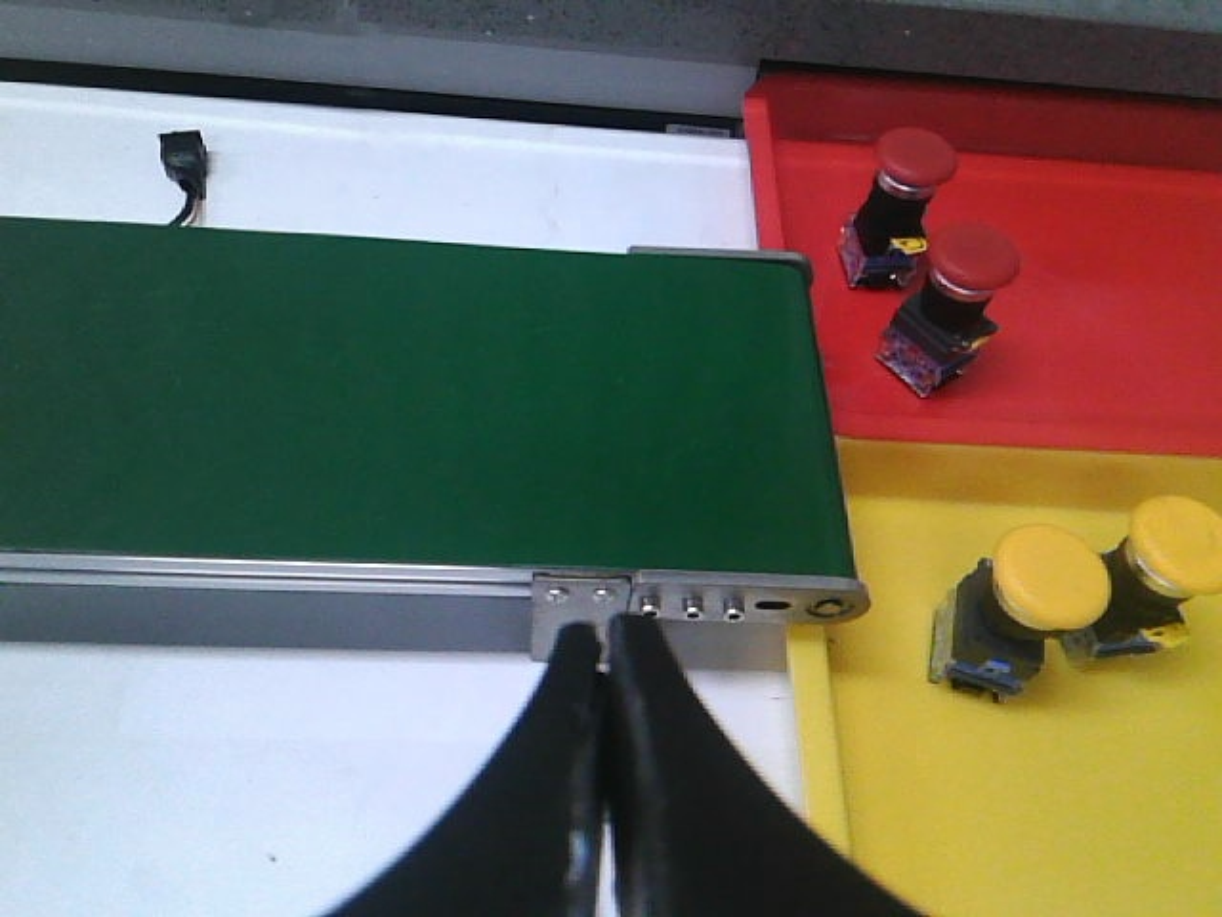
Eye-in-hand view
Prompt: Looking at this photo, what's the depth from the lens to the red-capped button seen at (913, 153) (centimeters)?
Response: 43 cm

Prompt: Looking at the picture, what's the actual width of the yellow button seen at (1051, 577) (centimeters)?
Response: 4 cm

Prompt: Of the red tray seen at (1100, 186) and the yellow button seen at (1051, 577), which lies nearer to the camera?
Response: the yellow button

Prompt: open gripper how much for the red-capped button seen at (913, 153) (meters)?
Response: 0.03 m

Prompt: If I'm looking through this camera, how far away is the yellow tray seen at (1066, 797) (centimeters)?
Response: 34 cm

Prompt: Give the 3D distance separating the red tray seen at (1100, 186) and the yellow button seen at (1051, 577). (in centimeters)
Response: 33 cm

